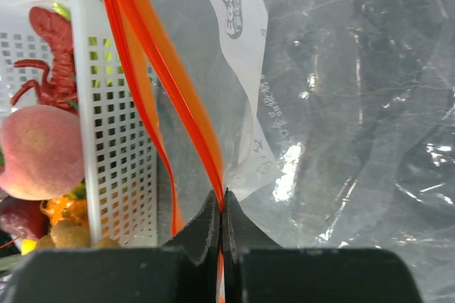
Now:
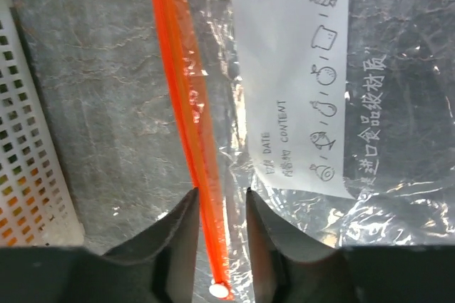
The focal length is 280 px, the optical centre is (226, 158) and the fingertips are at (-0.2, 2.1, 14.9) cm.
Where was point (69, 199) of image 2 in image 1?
[155, 209]
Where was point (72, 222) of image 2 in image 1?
[153, 229]
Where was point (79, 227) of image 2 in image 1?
[155, 236]
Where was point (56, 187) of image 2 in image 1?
[150, 197]
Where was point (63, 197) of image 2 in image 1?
[152, 207]
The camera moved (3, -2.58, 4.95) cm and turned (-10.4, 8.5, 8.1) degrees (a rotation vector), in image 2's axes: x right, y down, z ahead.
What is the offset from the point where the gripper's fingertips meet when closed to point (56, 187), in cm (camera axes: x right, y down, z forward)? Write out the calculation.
In image 1: (150, 197)
Lens distortion: small
With the camera's turn undone = (150, 197) rotated by (10.4, -8.5, -8.1) degrees = (108, 160)
Disparity in x = 108 - 56 = 52 px
Pixels from centre = 108 - 226 = -118 px
Depth = (focal length * move right - pixels from centre * move ahead) / disparity = (280 * 3 - (-118) * 4.95) / 52 = (840 - (-584.1)) / 52 = 1424.1 / 52 = 27.4 cm
Right of the camera ~ -16.9 cm
Down from the camera ~ 2.9 cm
From the fingertips = (right, down, depth) - fingertips = (-16.9, 2.9, 27.4) - (-0.2, 2.1, 14.9) = (-16.7, 0.8, 12.5) cm
Is that point where the fingertips would close? no
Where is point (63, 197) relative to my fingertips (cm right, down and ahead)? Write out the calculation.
In image 1: (152, 207)
Lens distortion: small
With the camera's turn undone = (152, 207) rotated by (10.4, -8.5, -8.1) degrees = (112, 170)
Disparity in x = 112 - 63 = 49 px
Pixels from centre = 112 - 226 = -114 px
Depth = (focal length * move right - pixels from centre * move ahead) / disparity = (280 * 3 - (-114) * 4.95) / 49 = (840 - (-564.3)) / 49 = 1404.3 / 49 = 28.7 cm
Right of the camera ~ -16.9 cm
Down from the camera ~ 4.1 cm
From the fingertips = (right, down, depth) - fingertips = (-16.9, 4.1, 28.7) - (-0.2, 2.1, 14.9) = (-16.7, 2.0, 13.8) cm
Is that point where the fingertips would close? no
